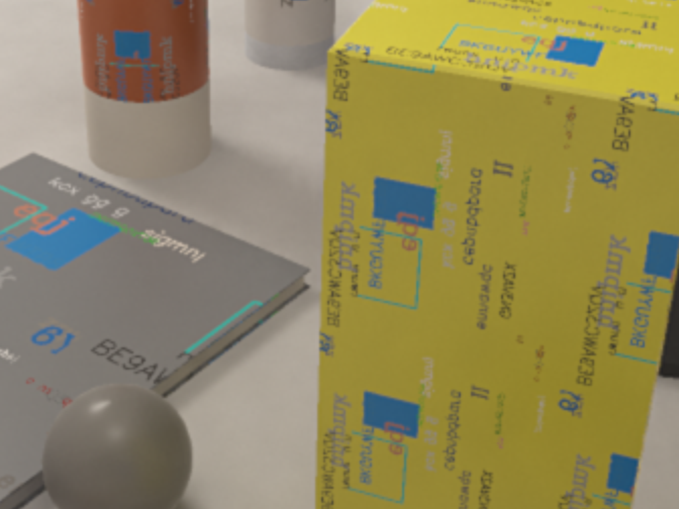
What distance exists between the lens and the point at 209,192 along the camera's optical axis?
57.2cm

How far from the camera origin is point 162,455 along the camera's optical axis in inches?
14.65

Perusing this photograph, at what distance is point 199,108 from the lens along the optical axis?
1.897 feet

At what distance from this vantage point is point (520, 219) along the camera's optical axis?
0.768 ft

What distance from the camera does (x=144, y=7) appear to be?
534 millimetres

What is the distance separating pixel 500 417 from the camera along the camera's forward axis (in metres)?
0.26

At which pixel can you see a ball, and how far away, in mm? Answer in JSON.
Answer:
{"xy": [118, 459], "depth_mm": 366}

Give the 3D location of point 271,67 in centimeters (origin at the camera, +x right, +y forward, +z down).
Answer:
(-3.8, 69.0, -10.5)

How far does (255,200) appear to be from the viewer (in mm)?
567

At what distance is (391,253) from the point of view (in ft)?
0.81
